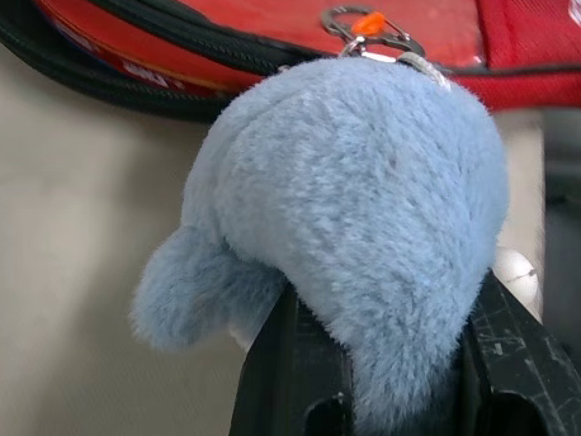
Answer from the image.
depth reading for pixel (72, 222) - 13.4 centimetres
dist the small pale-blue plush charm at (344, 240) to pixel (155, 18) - 8.7 centimetres
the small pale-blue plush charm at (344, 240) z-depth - 6.4 centimetres
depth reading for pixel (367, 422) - 6.5 centimetres
